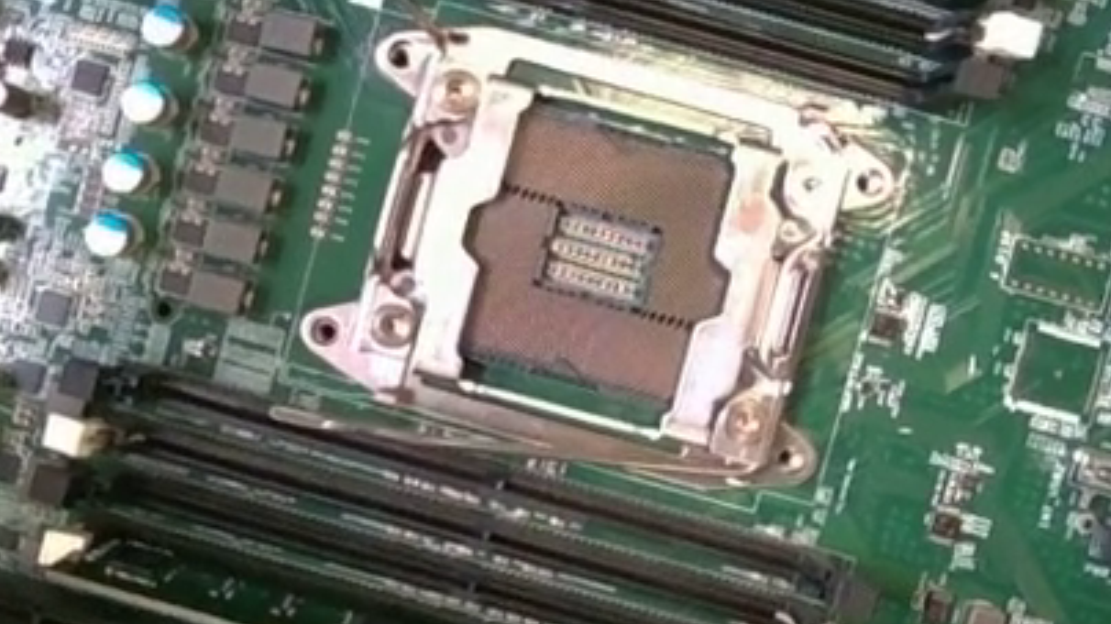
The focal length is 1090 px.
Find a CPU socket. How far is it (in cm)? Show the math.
Pixel: (600, 243)
Edge pixels: (386, 201), (809, 314)
Span in pixels = sqrt((809 - 386)^2 + (314 - 201)^2) = 438 px
Actual span ≈ 8.3 cm
Depth = focal length * actual span / span in pixels = 1090 * 8.3 / 438 = 20.7 cm
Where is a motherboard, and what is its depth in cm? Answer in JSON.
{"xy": [419, 202], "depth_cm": 21.1}
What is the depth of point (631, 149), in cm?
21.0
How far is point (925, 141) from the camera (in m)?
0.210
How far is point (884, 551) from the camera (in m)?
0.211
